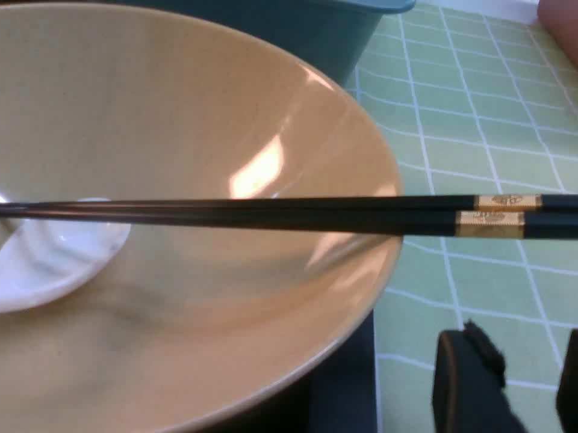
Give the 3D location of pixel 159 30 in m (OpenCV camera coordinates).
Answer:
(-0.061, -0.088, 0.266)

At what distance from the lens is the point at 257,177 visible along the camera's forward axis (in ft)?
0.848

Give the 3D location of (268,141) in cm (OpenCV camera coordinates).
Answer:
(-1.0, -3.6, 25.9)

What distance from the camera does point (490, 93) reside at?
439mm

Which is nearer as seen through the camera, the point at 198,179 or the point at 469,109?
the point at 198,179

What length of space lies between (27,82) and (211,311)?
137 mm

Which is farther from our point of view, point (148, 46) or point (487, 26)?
point (487, 26)

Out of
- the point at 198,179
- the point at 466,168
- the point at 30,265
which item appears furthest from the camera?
the point at 466,168

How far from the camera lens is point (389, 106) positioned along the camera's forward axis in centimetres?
40.4

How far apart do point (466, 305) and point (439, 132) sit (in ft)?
0.509

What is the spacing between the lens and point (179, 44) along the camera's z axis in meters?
0.266

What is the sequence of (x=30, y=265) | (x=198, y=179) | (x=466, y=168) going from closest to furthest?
1. (x=30, y=265)
2. (x=198, y=179)
3. (x=466, y=168)

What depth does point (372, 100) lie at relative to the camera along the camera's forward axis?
407 millimetres

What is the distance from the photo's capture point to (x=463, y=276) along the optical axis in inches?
11.41

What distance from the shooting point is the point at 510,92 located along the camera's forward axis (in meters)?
0.446

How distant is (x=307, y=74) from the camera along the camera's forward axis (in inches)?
9.81

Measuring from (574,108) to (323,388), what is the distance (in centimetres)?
36.3

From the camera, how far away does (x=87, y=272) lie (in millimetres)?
229

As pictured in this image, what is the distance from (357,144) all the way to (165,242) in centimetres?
10.2

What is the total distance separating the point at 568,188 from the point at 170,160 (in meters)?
0.261

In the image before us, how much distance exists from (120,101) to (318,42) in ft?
0.434

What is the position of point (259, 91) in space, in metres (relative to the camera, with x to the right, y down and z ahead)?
(-0.014, -0.059, 0.259)
